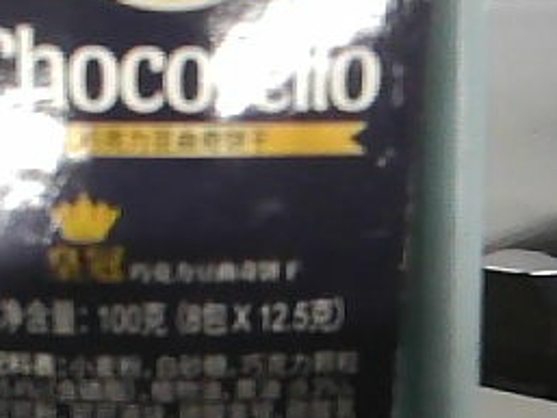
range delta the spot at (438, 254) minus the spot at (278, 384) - 2.2 centimetres.
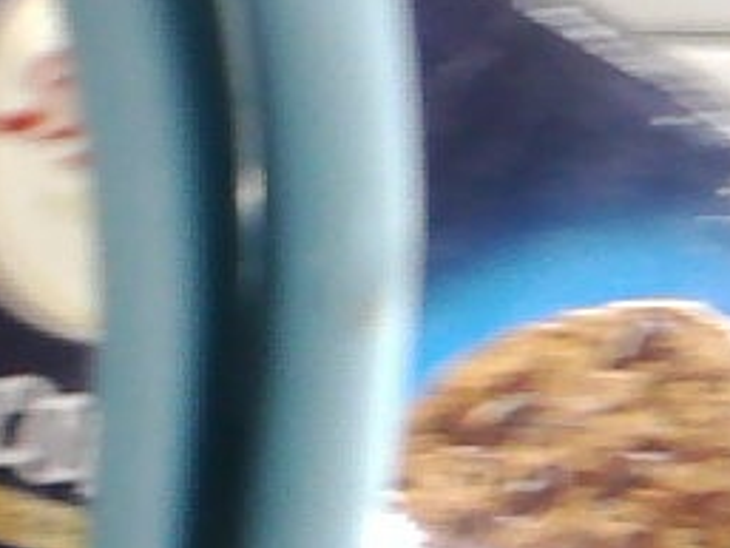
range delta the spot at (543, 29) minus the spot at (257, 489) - 7.1 centimetres.
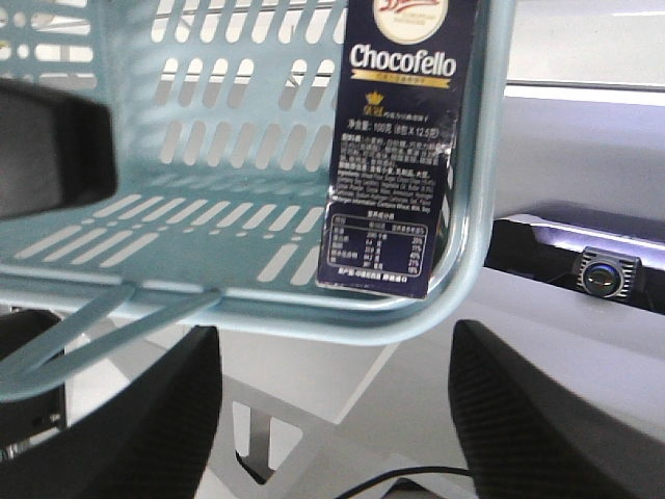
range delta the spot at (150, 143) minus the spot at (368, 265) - 16.8 centimetres.
